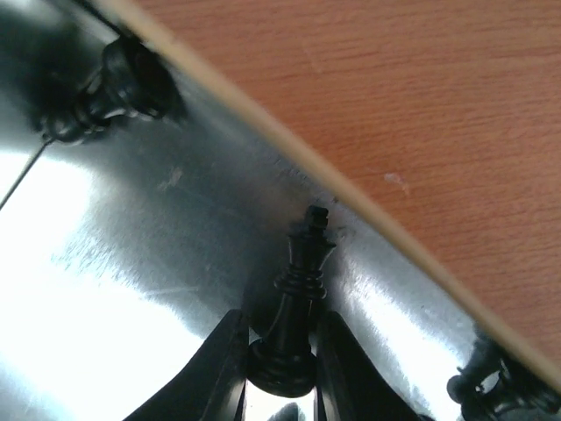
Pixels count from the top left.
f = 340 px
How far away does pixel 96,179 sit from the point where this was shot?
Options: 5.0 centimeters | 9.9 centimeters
9.9 centimeters

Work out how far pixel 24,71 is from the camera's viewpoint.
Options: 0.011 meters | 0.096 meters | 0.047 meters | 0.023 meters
0.096 meters

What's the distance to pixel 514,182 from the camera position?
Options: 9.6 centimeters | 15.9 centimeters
9.6 centimeters

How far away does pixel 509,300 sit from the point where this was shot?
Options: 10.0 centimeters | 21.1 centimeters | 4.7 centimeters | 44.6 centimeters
10.0 centimeters

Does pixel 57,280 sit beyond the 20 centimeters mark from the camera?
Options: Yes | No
No

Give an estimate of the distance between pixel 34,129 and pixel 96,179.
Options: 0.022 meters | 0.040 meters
0.022 meters

